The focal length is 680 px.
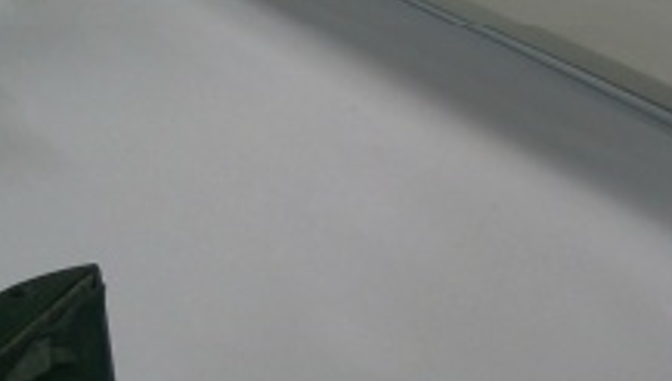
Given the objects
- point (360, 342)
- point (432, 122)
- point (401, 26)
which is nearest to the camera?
point (360, 342)

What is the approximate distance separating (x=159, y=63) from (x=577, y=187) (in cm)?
17.8

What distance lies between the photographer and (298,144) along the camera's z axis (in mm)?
253

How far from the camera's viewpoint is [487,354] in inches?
7.38

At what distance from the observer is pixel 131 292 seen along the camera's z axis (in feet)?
0.699

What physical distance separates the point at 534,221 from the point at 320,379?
0.088 meters

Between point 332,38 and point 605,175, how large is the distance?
130mm

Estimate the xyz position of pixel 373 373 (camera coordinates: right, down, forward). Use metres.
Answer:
(0.011, 0.052, 0.187)

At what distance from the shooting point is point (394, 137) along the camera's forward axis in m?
0.251

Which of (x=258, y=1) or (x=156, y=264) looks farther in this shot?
(x=258, y=1)

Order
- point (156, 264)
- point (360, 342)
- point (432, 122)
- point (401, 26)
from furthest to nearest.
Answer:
point (401, 26), point (432, 122), point (156, 264), point (360, 342)

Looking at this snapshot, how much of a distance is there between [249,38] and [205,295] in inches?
5.24

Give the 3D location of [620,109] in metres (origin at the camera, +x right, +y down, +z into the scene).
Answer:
(0.107, -0.030, 0.250)

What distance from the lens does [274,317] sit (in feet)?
0.665

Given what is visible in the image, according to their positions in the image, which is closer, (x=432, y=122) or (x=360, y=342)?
(x=360, y=342)

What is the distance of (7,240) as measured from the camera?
23.2 centimetres

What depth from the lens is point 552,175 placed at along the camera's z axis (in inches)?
9.10

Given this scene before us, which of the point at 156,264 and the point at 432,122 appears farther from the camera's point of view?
the point at 432,122

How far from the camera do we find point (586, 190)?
0.737 feet

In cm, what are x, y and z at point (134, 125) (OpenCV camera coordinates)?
(-7.7, -2.4, 26.7)

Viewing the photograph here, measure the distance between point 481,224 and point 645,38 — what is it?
4.11 inches

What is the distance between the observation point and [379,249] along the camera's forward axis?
8.53 inches

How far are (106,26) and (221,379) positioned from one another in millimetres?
191
